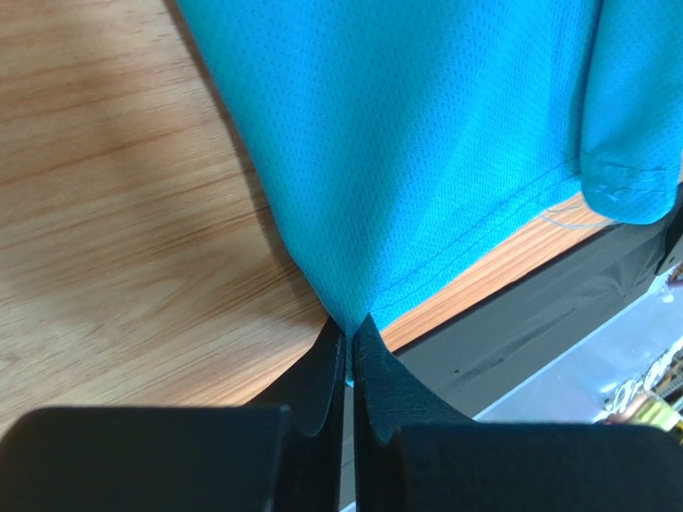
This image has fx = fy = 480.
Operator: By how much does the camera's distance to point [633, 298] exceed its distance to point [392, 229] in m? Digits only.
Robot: 0.219
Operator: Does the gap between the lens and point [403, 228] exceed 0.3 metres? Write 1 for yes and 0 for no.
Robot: 0
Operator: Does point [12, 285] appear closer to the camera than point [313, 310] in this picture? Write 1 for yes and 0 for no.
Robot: 1
